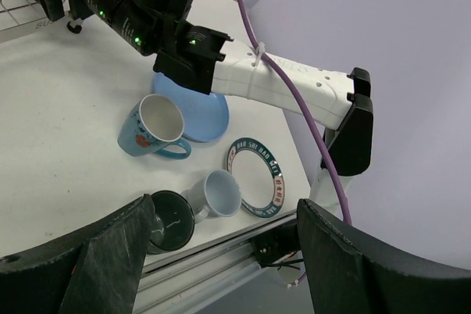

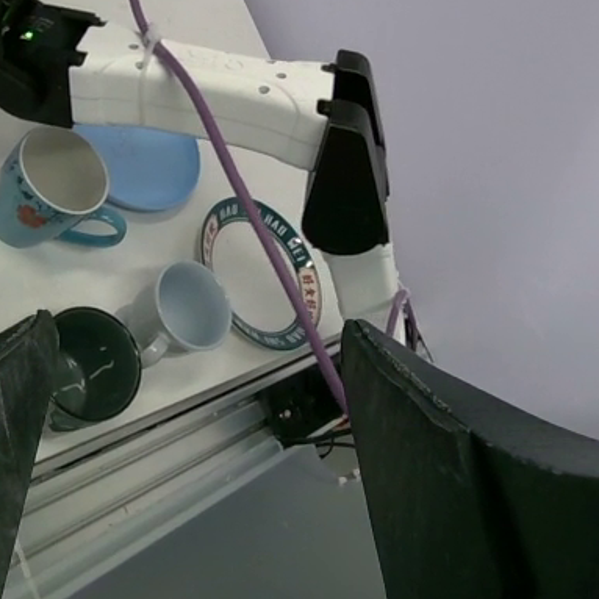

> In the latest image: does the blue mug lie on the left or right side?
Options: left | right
left
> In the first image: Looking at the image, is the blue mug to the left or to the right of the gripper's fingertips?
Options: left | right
left
